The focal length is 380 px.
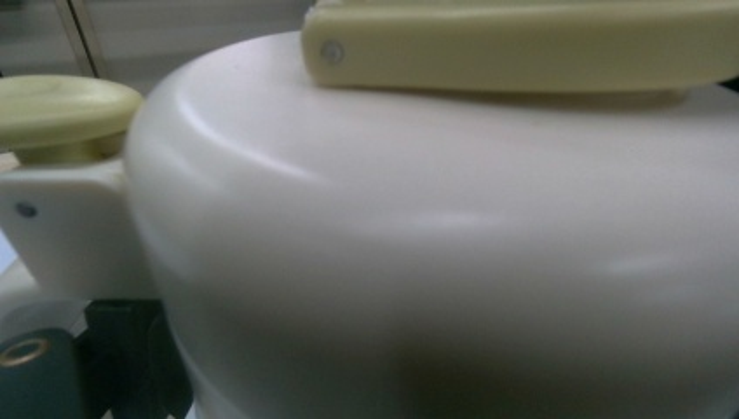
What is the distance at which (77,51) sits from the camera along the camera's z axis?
3.562ft

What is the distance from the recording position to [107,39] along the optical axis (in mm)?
1120

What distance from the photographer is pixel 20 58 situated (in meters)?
1.014

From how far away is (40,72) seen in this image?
1.060 metres

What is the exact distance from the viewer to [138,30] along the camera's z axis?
115.7 centimetres

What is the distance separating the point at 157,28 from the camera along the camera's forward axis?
118.5 centimetres

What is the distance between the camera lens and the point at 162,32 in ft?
3.936

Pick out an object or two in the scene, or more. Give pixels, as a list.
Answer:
- white lid (436,243)

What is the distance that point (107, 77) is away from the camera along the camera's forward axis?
1169mm
